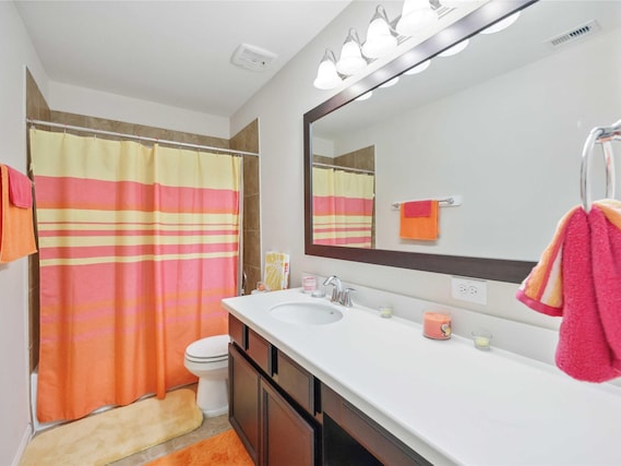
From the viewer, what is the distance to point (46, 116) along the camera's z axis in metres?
2.17

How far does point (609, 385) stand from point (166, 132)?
3159 millimetres

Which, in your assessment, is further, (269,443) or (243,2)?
(243,2)

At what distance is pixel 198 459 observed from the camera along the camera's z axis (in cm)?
153

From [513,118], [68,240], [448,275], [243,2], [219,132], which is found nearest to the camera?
[513,118]

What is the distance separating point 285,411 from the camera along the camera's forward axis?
1063 mm

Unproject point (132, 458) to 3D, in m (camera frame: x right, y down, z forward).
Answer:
(-0.95, 1.21, 1.56)

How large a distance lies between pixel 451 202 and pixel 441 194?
0.16 feet

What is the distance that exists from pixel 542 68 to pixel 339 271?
1175 millimetres

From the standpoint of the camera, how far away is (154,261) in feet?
6.92

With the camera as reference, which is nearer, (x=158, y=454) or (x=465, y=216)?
(x=465, y=216)

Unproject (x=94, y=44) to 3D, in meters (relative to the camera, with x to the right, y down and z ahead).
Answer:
(-1.35, -1.18, 1.83)

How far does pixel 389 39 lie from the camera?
122 cm

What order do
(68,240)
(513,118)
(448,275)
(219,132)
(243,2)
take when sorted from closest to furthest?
1. (513,118)
2. (448,275)
3. (243,2)
4. (68,240)
5. (219,132)

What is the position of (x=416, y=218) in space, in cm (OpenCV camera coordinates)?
(44, -6, 119)

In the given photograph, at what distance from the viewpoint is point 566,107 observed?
796mm

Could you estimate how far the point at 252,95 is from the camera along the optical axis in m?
2.50

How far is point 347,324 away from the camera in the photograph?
3.89 ft

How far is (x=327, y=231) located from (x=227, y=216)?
3.50ft

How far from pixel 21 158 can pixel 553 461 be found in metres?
2.53

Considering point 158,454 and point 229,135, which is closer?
point 158,454

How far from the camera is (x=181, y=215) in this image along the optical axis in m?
2.23

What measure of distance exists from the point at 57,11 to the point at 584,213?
240cm
